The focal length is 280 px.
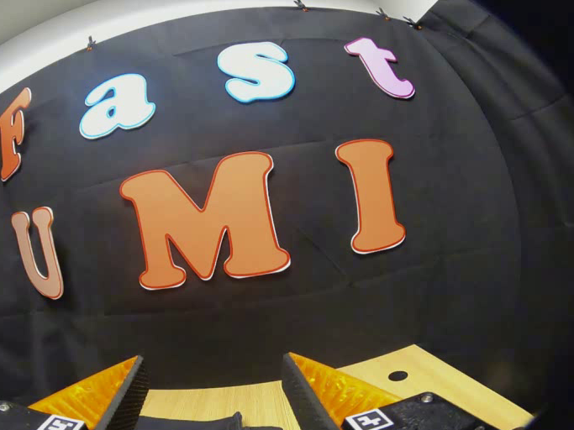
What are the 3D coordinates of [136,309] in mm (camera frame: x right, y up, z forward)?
(-382, -282, 580)

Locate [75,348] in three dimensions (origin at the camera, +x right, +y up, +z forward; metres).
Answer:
(-0.619, -0.469, 0.532)

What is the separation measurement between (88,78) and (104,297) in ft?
2.57

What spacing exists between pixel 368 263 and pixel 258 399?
513mm

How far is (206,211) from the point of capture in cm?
61.6

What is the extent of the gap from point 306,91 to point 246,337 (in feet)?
2.53

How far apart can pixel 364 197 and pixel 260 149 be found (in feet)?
0.98

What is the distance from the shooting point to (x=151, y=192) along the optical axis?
593 mm

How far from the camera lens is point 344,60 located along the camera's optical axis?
0.73 m

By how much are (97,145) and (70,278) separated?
1.444 feet

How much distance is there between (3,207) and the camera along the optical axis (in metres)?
0.49

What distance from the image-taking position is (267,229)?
0.64 metres

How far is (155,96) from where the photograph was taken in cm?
61.3

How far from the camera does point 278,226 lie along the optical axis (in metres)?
0.65

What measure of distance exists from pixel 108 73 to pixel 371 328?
116.4cm

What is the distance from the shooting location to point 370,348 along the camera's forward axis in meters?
0.69

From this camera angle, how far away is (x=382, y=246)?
696 mm

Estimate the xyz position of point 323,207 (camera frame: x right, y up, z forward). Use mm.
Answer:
(94, 21, 672)
